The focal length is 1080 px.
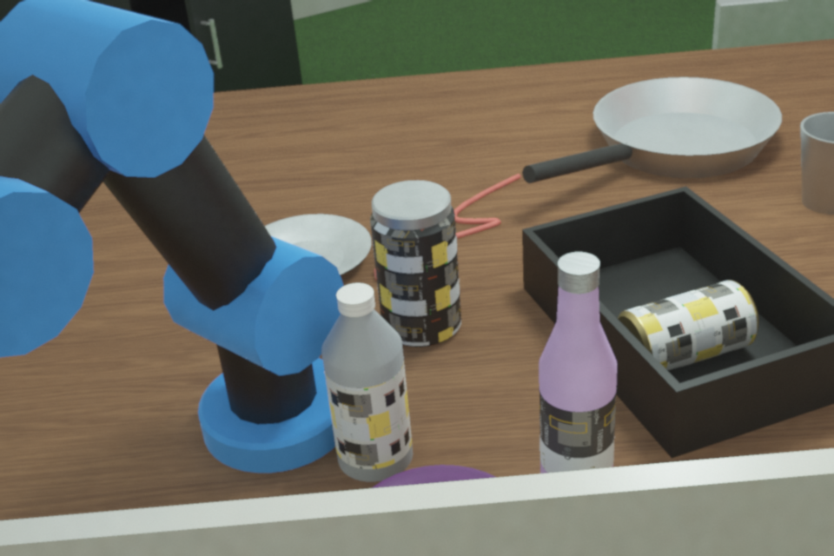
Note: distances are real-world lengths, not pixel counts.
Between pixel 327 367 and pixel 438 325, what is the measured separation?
0.708 feet

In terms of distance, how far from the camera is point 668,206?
118.5 centimetres

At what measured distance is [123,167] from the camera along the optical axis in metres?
0.715

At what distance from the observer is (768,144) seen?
1.420 m

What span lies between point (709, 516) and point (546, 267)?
0.493 m

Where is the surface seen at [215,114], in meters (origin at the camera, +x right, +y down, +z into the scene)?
(-0.306, -0.249, 1.636)

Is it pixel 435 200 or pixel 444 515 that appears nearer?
pixel 444 515

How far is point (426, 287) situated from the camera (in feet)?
3.469

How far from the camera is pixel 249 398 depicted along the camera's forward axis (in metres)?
0.950

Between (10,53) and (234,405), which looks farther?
(234,405)

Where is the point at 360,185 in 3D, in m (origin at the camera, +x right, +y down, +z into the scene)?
(-0.073, -0.121, 1.408)

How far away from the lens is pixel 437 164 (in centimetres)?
144.2

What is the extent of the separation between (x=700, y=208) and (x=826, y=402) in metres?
0.268

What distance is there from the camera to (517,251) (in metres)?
1.244

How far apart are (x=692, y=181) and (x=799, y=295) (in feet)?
1.158

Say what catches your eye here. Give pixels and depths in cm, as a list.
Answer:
- pan (674, 129): 146.8 cm

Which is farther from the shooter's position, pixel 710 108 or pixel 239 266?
pixel 710 108

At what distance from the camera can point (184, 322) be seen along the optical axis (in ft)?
3.069
